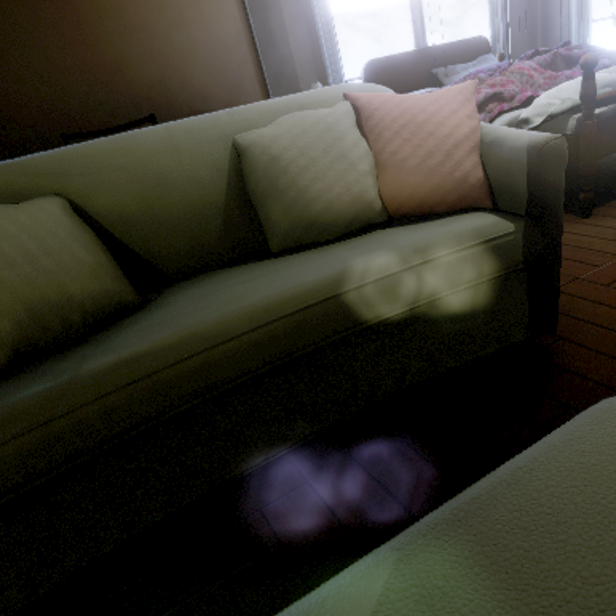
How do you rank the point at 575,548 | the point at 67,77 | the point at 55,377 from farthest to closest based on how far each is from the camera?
the point at 67,77
the point at 55,377
the point at 575,548

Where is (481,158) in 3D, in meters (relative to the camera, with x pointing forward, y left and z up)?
(1.63, -0.56, 0.47)

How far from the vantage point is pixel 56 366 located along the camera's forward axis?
4.12 feet

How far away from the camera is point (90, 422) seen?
1110mm

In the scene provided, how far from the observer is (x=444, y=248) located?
1.39 metres

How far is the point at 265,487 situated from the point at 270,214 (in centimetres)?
81

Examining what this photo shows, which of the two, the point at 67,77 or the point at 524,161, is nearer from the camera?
the point at 524,161

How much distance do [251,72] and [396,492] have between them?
3718mm

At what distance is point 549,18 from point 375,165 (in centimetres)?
457

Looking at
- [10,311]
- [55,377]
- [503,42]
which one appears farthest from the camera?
[503,42]

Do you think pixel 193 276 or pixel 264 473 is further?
pixel 193 276

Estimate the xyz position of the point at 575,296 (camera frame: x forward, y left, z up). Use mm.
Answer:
(1912, -1064, 50)

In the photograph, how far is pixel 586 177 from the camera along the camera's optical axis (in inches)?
102

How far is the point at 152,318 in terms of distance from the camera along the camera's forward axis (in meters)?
1.39

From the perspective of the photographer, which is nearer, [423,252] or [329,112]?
[423,252]

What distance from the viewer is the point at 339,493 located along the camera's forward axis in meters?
1.29

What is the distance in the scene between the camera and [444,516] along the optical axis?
26.3 inches

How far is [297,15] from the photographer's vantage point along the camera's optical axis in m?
4.20

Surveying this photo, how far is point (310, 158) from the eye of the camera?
161cm

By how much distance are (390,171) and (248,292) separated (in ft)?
2.01

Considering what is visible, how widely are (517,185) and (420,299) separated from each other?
0.47 m

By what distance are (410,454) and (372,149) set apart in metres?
0.96

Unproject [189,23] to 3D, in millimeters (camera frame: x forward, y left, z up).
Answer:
(3936, 766, 1920)
